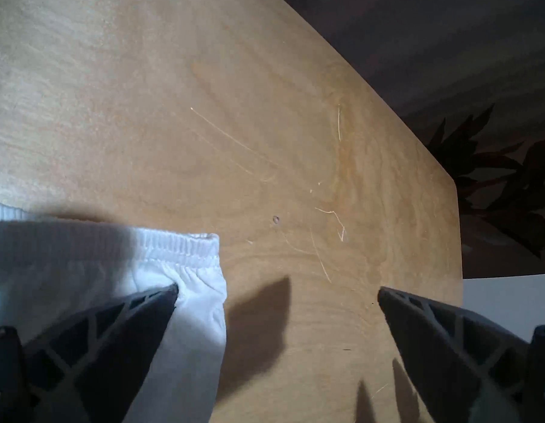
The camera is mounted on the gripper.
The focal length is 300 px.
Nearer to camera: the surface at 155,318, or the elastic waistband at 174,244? the surface at 155,318
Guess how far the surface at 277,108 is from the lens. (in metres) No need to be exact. 0.20 m
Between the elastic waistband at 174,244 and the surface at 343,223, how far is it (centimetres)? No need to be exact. 15 cm
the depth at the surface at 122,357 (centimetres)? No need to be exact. 8 cm
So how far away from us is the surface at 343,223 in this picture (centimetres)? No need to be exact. 24 cm
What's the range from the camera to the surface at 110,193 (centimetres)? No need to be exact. 12 cm
